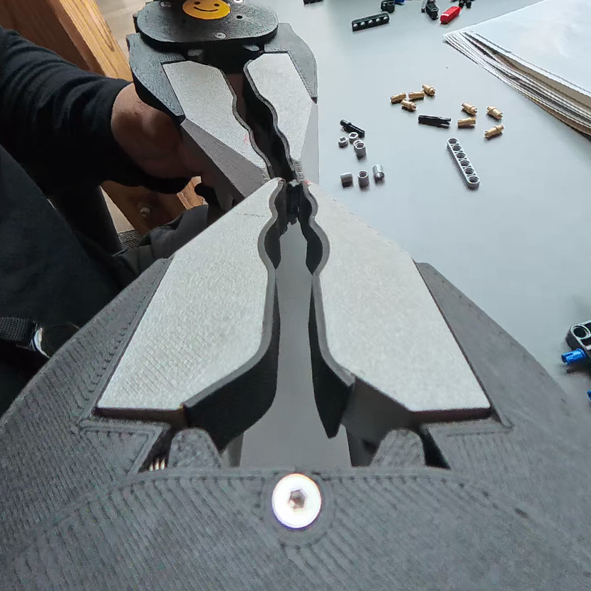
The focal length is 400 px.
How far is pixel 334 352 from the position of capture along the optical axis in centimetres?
7.6

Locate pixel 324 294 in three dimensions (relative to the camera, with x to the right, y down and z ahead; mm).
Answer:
(6, -1, 89)

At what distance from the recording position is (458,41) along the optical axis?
330 millimetres

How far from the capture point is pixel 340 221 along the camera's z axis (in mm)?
109

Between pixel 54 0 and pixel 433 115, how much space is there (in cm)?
80.7

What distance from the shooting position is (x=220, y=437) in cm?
7.6

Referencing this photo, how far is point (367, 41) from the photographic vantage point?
370mm

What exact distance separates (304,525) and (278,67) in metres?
0.190

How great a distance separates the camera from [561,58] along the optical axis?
0.285 metres

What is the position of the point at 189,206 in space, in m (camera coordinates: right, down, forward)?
(-0.318, -0.274, 1.175)

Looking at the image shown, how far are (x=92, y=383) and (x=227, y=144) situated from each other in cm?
11.2

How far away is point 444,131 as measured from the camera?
0.280 m

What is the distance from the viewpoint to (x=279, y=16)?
17.60 inches

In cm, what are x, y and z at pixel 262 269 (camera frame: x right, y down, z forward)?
(-0.8, -0.7, 9.5)

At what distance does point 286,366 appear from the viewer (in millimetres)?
217
